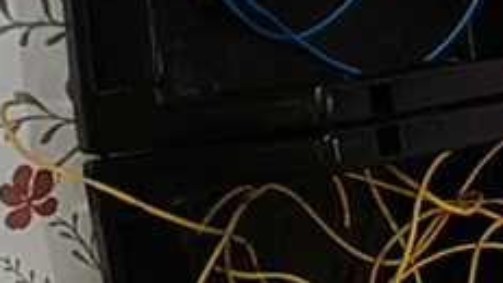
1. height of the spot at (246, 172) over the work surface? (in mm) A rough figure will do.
~64 millimeters
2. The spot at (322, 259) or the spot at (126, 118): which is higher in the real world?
the spot at (126, 118)
